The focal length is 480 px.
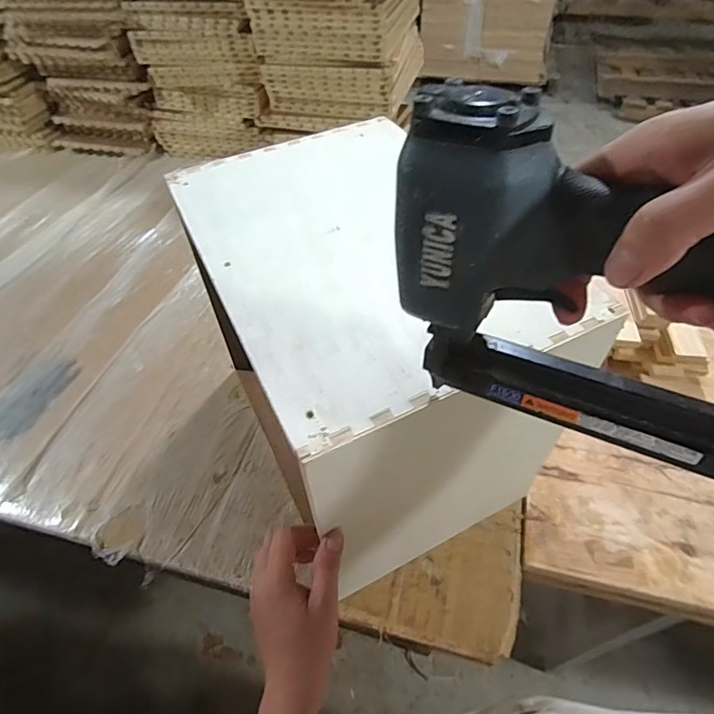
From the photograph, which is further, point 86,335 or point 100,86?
point 100,86

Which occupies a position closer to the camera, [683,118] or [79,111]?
[683,118]

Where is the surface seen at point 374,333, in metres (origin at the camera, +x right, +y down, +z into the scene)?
(0.014, -0.018, 0.363)

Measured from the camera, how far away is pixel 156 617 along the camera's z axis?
1.270 m

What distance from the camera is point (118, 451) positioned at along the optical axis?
0.700m

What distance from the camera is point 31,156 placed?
4.261ft

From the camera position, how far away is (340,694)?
45.20 inches

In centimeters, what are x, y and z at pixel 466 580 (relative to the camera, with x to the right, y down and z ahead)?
(13.0, 26.5, 56.8)

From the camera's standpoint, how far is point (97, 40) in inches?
41.76

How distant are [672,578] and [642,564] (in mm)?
33

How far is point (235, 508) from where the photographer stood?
0.641 m

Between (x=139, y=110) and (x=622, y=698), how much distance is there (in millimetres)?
1820

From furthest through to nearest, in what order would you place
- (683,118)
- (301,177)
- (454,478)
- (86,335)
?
(86,335)
(454,478)
(301,177)
(683,118)

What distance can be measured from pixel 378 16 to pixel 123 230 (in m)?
0.689

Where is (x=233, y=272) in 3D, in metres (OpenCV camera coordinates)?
(-0.107, -0.073, 0.414)

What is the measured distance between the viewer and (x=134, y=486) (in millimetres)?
662

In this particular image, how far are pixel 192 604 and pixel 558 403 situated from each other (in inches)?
52.53

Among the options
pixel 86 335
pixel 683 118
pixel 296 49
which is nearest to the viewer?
pixel 683 118

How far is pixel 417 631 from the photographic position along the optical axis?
1.758 ft

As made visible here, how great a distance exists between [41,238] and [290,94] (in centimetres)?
61.7

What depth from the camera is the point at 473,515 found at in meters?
0.618

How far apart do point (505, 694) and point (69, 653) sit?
3.533ft

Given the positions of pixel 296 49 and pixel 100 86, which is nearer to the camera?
pixel 296 49
